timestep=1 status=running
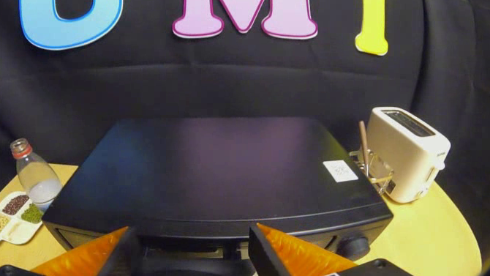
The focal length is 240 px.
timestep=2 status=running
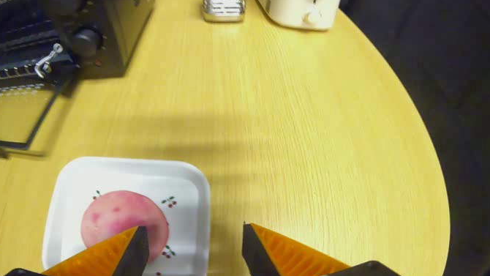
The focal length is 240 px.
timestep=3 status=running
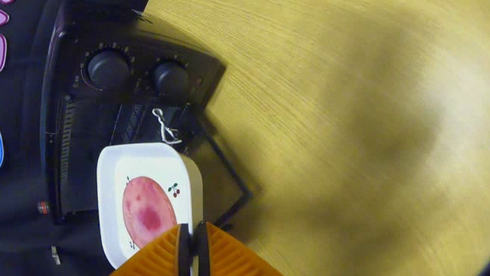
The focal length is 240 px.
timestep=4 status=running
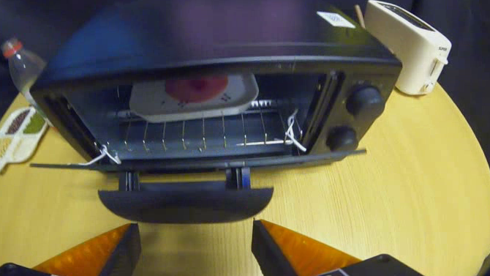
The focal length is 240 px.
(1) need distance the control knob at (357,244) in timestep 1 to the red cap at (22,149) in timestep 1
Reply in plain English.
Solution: The control knob at (357,244) in timestep 1 and the red cap at (22,149) in timestep 1 are 39.9 cm apart.
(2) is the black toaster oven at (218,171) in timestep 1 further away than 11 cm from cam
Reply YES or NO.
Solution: YES
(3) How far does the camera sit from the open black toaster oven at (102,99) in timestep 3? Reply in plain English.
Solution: The open black toaster oven at (102,99) in timestep 3 is at a depth of 19.5 cm.
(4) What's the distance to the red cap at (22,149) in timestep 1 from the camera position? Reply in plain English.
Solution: Seen from the camera, the red cap at (22,149) in timestep 1 lies at a depth of 20.6 cm.
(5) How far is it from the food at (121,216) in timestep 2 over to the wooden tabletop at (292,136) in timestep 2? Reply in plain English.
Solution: The Euclidean distance from the food at (121,216) in timestep 2 to the wooden tabletop at (292,136) in timestep 2 measures 19.8 cm.
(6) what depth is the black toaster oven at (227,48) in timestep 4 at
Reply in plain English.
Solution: The estimated depth of the black toaster oven at (227,48) in timestep 4 from the camera is 15.7 cm.
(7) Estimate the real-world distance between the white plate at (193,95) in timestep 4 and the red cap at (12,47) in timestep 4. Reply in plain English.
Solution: Measured in 3D, the distance from the white plate at (193,95) in timestep 4 to the red cap at (12,47) in timestep 4 is 27.7 cm.
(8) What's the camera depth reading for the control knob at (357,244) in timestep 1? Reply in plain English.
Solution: Looking through the camera, the control knob at (357,244) in timestep 1 is about 18.5 cm away.
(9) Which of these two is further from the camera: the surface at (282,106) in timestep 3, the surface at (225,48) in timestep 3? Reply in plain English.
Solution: Comparing the surface at (282,106) in timestep 3 with the surface at (225,48) in timestep 3, the object at greater depth is the surface at (225,48) in timestep 3.
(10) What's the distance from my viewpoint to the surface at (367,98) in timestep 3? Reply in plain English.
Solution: The distance from the camera to the surface at (367,98) in timestep 3 is 18.8 cm.
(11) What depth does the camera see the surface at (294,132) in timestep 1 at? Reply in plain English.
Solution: The distance between the lens and the surface at (294,132) in timestep 1 is 32.2 cm.
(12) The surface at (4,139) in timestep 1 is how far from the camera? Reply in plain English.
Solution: As far as I can tell, the surface at (4,139) in timestep 1 is 45.3 cm from the camera.
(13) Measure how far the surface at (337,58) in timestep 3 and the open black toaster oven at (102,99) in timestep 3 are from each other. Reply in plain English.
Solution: The segment joining the surface at (337,58) in timestep 3 and the open black toaster oven at (102,99) in timestep 3 has a length of 22.6 cm.
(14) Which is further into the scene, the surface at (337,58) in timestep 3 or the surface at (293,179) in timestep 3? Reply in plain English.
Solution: Between the surface at (337,58) in timestep 3 and the surface at (293,179) in timestep 3, the object deeper in the scene is the surface at (293,179) in timestep 3.
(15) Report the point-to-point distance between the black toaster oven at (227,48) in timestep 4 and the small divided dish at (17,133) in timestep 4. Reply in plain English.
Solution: The segment joining the black toaster oven at (227,48) in timestep 4 and the small divided dish at (17,133) in timestep 4 has a length of 47.4 cm.
